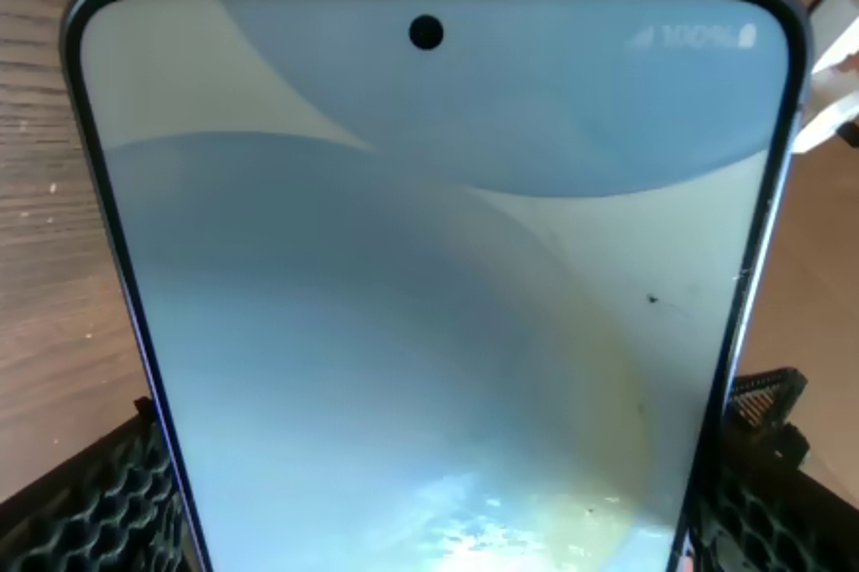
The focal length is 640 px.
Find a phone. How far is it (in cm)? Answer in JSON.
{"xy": [440, 164], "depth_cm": 6.8}
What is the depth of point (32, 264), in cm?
17.1
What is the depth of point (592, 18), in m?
0.06
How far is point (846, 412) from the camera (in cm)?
85.9
